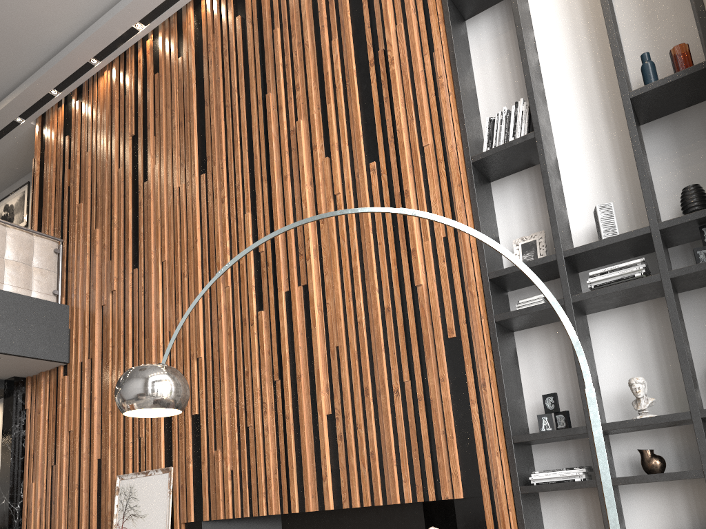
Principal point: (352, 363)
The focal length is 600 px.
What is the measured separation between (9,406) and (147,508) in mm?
2427

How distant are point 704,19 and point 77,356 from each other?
560 cm

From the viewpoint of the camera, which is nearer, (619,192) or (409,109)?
(619,192)

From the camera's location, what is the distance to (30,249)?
6.00 meters

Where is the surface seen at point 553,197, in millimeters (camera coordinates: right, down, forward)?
(1200, -991, 3615)

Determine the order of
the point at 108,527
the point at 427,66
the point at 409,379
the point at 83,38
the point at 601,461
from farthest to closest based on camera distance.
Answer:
the point at 83,38
the point at 108,527
the point at 427,66
the point at 409,379
the point at 601,461

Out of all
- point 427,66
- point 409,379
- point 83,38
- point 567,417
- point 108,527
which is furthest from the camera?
point 83,38

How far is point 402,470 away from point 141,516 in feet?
8.06

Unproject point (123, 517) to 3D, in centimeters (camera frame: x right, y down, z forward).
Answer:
(-194, 131, 510)

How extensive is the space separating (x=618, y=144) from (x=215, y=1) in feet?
12.7

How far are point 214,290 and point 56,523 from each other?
2.80 metres

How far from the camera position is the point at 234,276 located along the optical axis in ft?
15.9

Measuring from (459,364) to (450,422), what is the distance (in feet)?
1.17

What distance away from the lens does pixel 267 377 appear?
4481 millimetres

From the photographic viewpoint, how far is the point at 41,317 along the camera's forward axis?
5.86 m

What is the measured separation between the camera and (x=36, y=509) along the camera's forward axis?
233 inches

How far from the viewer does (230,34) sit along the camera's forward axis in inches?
209

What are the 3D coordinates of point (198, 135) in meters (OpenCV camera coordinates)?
(-1.38, -2.03, 5.39)

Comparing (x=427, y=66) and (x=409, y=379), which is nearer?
(x=409, y=379)

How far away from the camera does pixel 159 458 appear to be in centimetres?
500

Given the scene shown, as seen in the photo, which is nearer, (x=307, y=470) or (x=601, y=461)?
(x=601, y=461)

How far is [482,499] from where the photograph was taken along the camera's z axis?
3.45m

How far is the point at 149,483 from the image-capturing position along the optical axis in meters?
5.00
